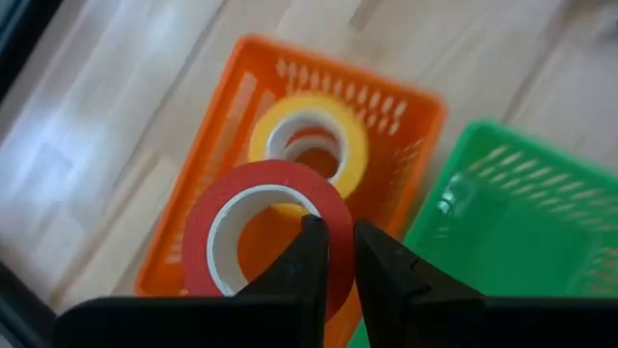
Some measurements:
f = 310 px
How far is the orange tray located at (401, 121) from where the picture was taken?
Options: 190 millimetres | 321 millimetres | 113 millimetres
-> 190 millimetres
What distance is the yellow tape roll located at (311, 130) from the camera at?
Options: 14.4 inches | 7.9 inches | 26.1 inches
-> 7.9 inches
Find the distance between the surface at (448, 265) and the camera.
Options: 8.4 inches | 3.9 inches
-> 8.4 inches
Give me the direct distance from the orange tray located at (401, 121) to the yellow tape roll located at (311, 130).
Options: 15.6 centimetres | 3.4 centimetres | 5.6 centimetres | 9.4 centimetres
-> 5.6 centimetres
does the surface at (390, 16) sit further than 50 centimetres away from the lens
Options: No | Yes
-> No
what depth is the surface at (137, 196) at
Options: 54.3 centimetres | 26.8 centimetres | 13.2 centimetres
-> 26.8 centimetres
